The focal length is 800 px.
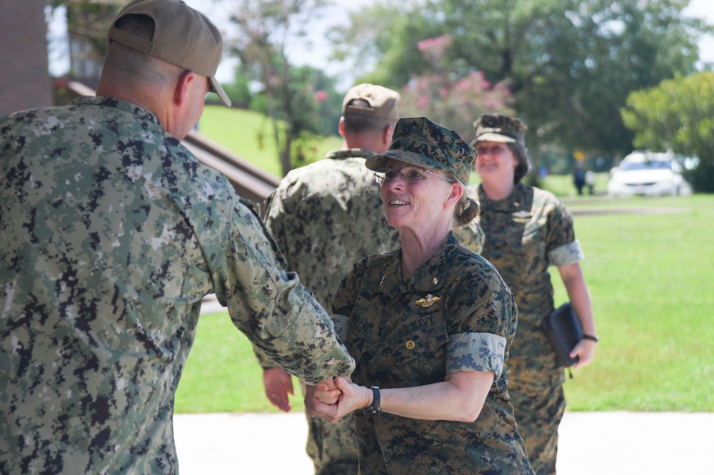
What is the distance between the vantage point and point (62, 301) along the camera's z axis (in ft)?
6.24

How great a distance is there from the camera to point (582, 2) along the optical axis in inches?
1667

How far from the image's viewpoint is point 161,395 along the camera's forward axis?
207 centimetres

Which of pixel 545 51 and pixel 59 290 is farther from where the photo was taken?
pixel 545 51

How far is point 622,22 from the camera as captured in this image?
43531mm

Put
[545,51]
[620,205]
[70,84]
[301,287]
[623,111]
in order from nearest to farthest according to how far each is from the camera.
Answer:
[301,287]
[70,84]
[620,205]
[623,111]
[545,51]

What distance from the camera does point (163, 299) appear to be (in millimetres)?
2016

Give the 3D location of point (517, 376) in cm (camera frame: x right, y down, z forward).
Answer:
(87, 76, 434)

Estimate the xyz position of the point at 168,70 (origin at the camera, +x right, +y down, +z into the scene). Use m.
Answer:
(-0.51, -0.45, 2.16)

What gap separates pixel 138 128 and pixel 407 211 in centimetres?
98

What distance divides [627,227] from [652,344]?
1191 centimetres

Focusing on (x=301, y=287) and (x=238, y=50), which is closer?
(x=301, y=287)

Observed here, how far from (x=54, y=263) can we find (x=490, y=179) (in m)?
3.17

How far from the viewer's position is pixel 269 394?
3.86m

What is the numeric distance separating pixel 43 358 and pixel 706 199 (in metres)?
30.6

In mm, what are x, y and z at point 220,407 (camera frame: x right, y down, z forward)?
(-1197, 1491, 7016)

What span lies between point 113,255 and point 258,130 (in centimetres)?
3778

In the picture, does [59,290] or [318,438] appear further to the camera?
[318,438]

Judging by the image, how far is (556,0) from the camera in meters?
41.4

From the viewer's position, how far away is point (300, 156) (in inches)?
1254

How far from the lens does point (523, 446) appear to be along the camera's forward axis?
2619 millimetres

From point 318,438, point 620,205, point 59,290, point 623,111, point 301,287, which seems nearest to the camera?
point 59,290

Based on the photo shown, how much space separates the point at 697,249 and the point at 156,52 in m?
15.6
